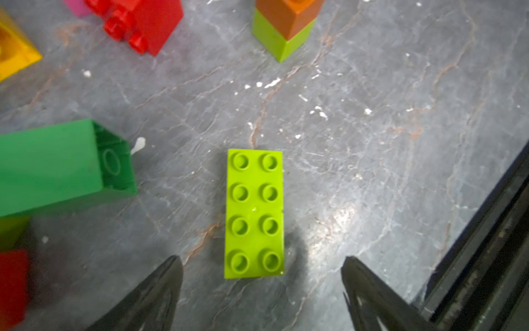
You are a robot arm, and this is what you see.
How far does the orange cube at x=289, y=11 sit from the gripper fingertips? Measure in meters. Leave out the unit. 0.135
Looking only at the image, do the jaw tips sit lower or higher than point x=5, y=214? Lower.
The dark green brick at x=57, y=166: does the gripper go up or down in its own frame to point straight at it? up
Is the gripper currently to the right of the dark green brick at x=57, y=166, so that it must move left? Yes.
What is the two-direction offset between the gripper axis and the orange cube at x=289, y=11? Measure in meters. right: 0.015, up: 0.115
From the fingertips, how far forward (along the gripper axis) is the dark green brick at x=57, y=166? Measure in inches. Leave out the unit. 0.3
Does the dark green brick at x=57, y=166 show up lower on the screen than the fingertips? No.
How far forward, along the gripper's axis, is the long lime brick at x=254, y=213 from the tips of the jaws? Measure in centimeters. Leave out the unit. 1.7
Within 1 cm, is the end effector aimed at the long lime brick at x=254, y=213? No.
